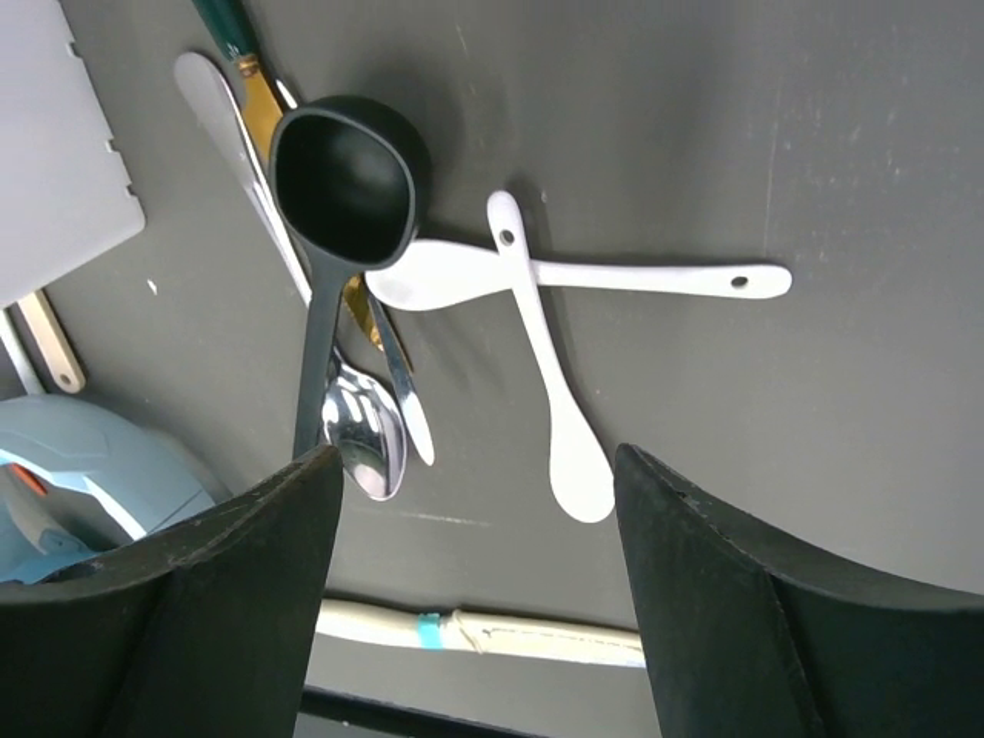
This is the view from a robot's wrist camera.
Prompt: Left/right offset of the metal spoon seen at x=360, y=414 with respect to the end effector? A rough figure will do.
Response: 2 inches to the left.

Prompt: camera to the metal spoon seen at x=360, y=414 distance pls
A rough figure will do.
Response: Approx. 9 inches.

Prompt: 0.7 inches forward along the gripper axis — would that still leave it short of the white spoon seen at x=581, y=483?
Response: Yes.

